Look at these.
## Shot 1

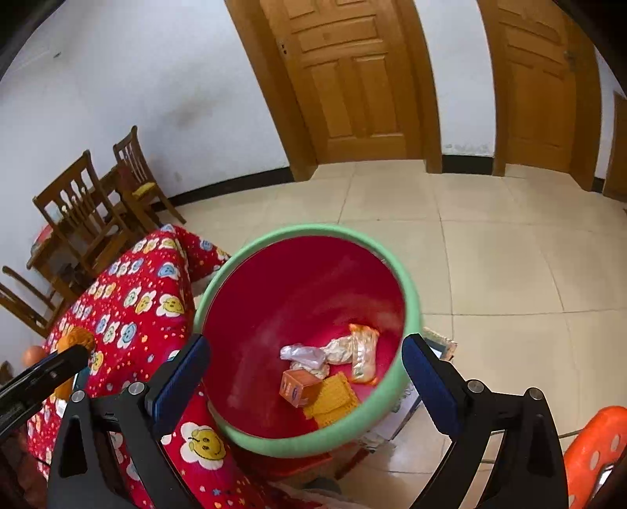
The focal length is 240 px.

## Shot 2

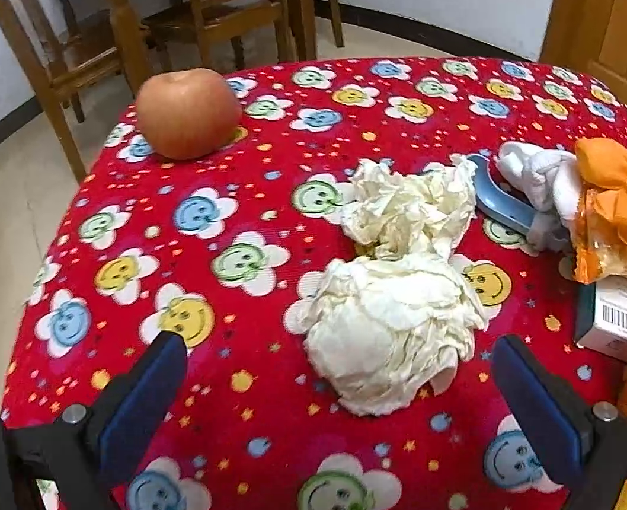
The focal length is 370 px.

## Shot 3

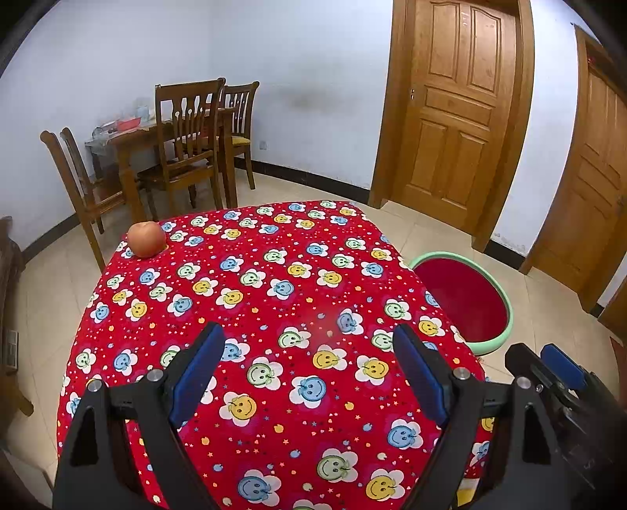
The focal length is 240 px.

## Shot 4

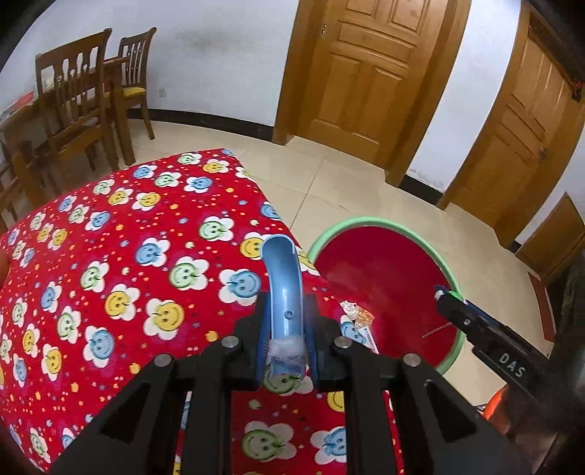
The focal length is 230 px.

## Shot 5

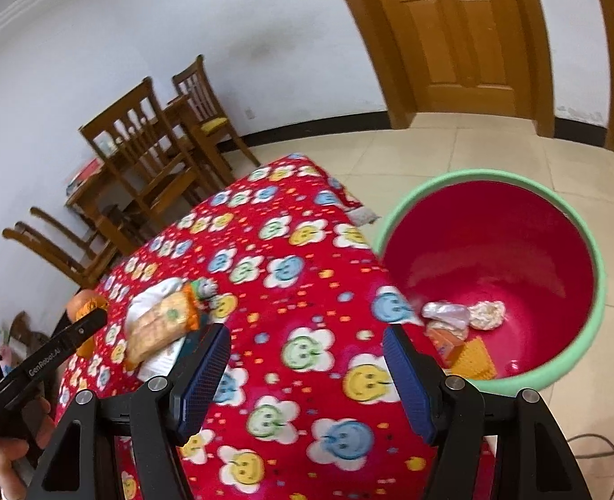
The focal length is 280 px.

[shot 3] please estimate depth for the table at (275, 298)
32.0cm.
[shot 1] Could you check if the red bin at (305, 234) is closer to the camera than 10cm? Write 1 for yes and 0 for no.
0
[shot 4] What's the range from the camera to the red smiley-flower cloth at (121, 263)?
17.9cm.
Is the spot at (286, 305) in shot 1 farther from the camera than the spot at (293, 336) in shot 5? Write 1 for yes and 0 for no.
1
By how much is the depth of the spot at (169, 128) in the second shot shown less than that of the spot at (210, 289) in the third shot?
10.5cm.
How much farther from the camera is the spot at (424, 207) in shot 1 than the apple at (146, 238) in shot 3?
71.7cm.
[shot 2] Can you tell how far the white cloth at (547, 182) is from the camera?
15.3cm.
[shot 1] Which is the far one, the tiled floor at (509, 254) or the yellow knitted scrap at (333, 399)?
The tiled floor.
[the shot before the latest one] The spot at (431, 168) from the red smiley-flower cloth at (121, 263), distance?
168.1cm.
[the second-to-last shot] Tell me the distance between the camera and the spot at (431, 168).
127.9cm.
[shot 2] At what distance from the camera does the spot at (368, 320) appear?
11.4cm.
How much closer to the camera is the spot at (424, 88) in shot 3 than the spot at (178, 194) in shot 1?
75.7cm.
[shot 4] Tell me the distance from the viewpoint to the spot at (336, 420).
12.7cm.
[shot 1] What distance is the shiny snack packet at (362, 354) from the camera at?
38.4cm.
